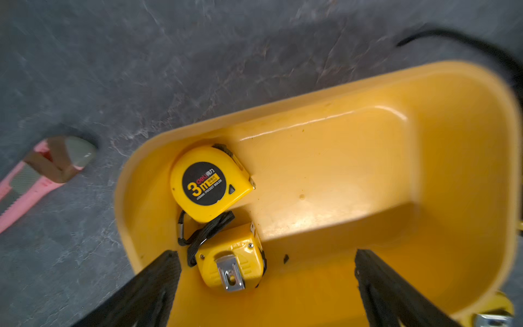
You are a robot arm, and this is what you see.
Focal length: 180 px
**Question:** What's the minimum gripper opening that fits around the tape measure near column 211, row 181, in cm?
**Answer:** A grasp on the tape measure near column 211, row 181 requires a jaw opening of about 5.8 centimetres.

